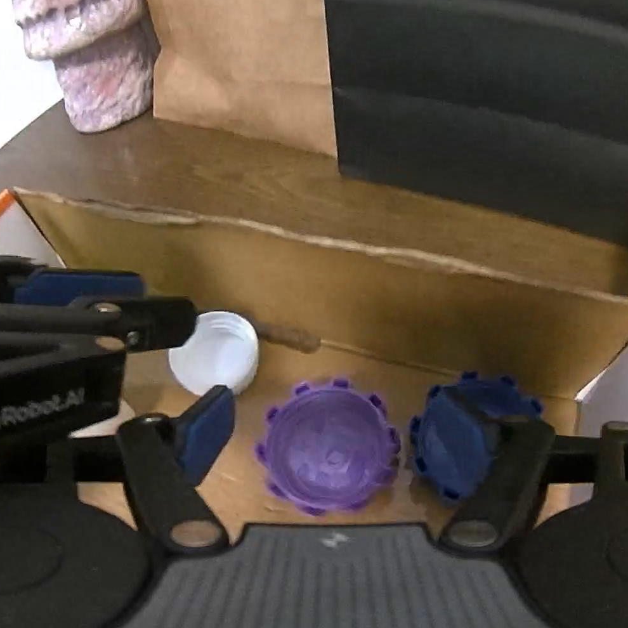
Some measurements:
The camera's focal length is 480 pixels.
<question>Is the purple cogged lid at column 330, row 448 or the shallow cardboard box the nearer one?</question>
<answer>the purple cogged lid</answer>
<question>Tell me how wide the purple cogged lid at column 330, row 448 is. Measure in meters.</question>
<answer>around 0.055 meters</answer>
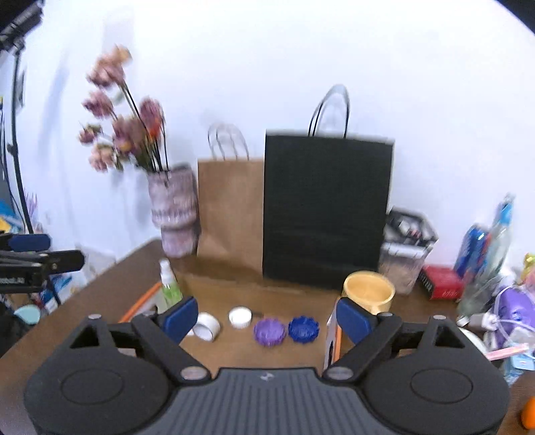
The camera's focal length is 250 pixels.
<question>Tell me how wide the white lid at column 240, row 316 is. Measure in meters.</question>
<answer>around 0.042 meters</answer>
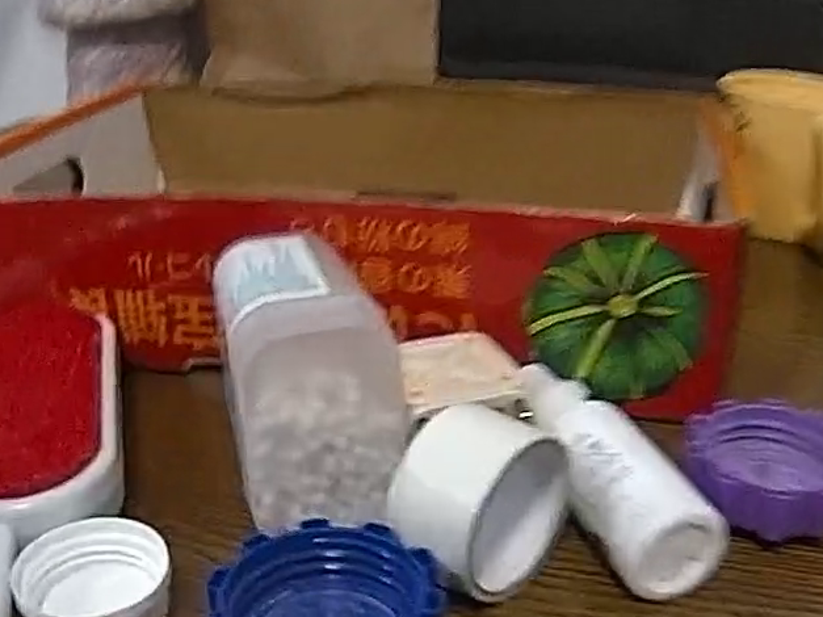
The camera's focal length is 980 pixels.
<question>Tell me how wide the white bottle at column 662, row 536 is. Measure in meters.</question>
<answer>around 0.027 meters</answer>
